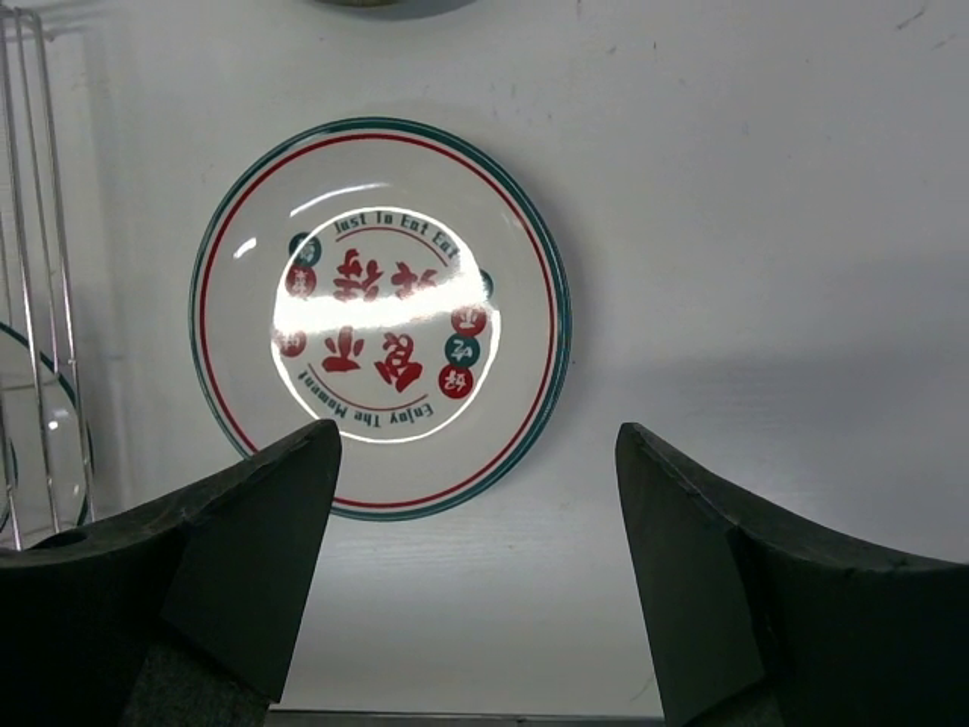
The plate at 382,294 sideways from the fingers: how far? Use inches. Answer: Left 2.2 in.
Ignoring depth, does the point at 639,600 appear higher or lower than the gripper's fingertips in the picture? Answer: Lower.
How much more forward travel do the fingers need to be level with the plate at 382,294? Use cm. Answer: 14.6 cm.
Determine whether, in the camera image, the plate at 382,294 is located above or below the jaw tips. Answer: Above.
